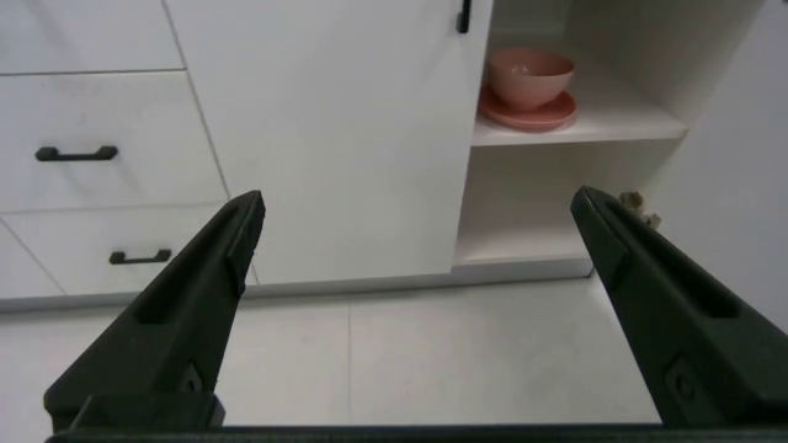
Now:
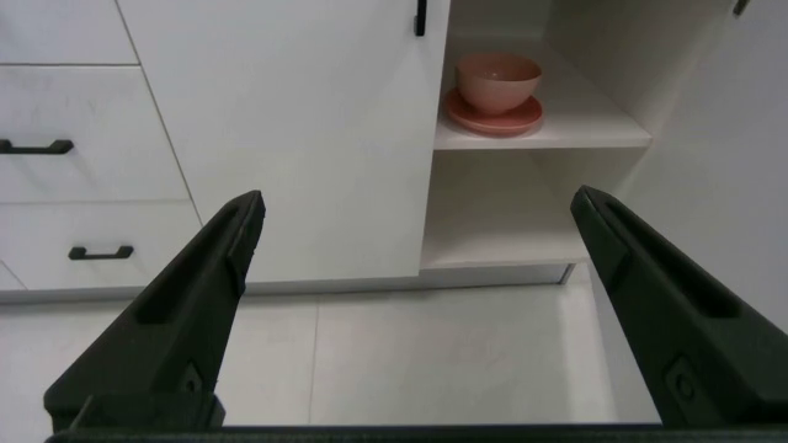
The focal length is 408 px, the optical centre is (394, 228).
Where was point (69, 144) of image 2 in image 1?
[114, 150]
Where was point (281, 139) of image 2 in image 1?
[320, 140]
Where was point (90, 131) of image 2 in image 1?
[135, 136]
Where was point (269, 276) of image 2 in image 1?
[298, 276]
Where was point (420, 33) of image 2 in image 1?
[463, 31]
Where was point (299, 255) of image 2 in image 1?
[334, 255]
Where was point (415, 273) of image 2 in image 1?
[447, 270]
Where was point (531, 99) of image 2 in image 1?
[563, 93]
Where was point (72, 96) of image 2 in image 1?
[118, 103]
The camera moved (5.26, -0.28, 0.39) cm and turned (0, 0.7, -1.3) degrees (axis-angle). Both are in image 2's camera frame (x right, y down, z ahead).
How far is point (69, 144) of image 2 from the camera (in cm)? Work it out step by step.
Same point in image 1: (114, 150)
Lens distortion: small
Without the rotation = (114, 150) rotated by (0, -0.7, 1.3) degrees = (108, 143)
Shift in x = 108 - 69 = 39 px
Pixels from centre = 108 - 394 = -286 px
Depth = (focal length · move right - pixels from centre · move ahead) / shift = (408 · 5.26 - (-286) · 0.39) / 39 = (2146.08 - (-111.54)) / 39 = 2257.62 / 39 = 57.9 cm
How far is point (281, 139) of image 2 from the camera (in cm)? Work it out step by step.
Same point in image 1: (320, 140)
Lens distortion: small
Without the rotation = (320, 140) rotated by (0, -0.7, 1.3) degrees = (317, 138)
Shift in x = 317 - 281 = 36 px
Pixels from centre = 317 - 394 = -77 px
Depth = (focal length · move right - pixels from centre · move ahead) / shift = (408 · 5.26 - (-77) · 0.39) / 36 = (2146.08 - (-30.03)) / 36 = 2176.11 / 36 = 60.4 cm
